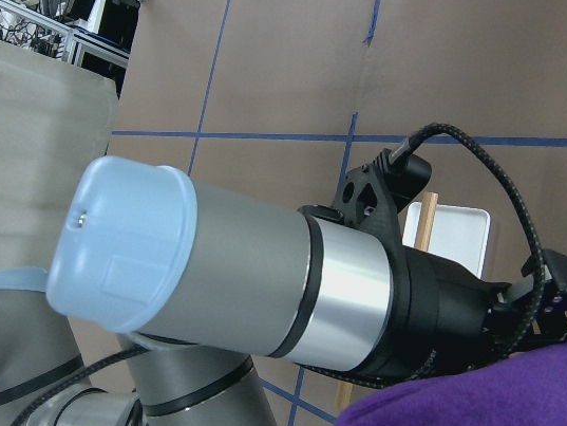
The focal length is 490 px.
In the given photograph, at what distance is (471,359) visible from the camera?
0.273 m

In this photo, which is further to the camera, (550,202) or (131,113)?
(131,113)

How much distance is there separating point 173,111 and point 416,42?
24.32 inches

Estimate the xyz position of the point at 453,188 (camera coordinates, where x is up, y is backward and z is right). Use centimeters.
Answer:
(3.1, -61.9, 21.7)

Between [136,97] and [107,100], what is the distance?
0.705 metres

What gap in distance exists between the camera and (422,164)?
300 millimetres

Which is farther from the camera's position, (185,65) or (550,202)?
(185,65)

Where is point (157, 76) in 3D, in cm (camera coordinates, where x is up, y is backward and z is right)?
(33.6, -120.1, -31.0)

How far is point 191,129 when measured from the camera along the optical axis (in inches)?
41.76

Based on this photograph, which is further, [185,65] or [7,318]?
[185,65]

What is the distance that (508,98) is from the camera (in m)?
0.587

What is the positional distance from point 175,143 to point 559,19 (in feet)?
2.567

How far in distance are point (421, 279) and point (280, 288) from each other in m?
0.081

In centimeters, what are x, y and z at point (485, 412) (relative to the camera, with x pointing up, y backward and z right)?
(-8.9, -21.8, 9.0)

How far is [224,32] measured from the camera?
103.7 cm

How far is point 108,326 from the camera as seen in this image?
23.4 centimetres

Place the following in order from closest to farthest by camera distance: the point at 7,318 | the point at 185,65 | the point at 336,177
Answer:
the point at 7,318, the point at 336,177, the point at 185,65

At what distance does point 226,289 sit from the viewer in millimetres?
229

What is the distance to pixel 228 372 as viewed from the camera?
0.318m

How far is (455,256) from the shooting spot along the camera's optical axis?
60.2 cm

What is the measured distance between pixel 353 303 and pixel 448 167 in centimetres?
43.6

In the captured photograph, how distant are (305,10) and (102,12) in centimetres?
133.8

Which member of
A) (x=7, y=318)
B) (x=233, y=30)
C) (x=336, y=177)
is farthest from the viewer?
(x=233, y=30)
